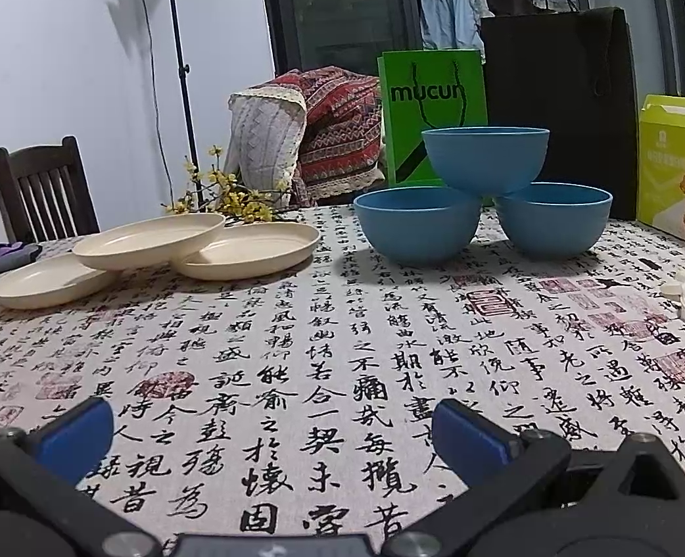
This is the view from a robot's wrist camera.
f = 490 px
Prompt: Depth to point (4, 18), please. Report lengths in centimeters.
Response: The distance between the lens and point (4, 18) is 98.3 centimeters.

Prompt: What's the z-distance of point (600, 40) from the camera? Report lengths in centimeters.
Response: The z-distance from the camera to point (600, 40) is 62.0 centimeters.

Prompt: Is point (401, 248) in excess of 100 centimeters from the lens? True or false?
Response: false

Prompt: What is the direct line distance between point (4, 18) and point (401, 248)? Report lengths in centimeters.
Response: Point (4, 18) and point (401, 248) sit about 129.4 centimeters from each other.

